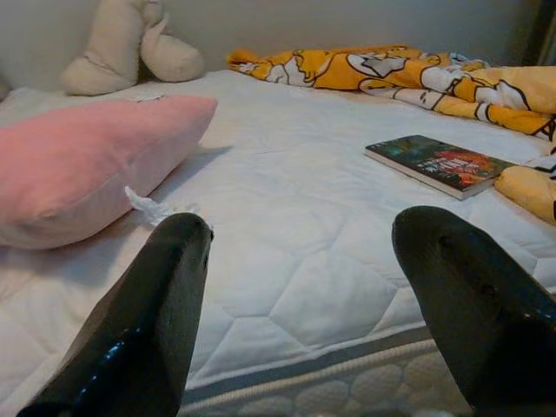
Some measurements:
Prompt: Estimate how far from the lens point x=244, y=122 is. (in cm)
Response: 84.5

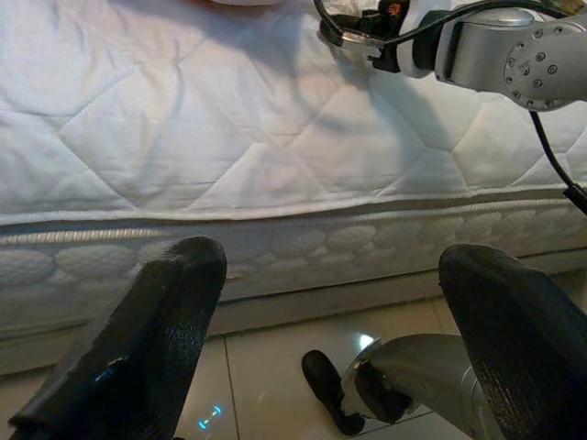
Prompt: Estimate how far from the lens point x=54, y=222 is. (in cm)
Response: 29.7

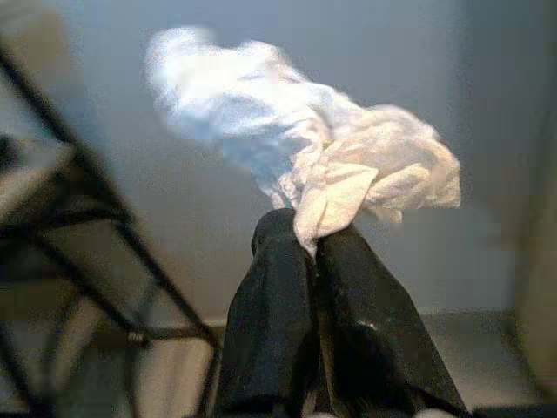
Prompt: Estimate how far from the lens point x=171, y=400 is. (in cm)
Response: 84.6

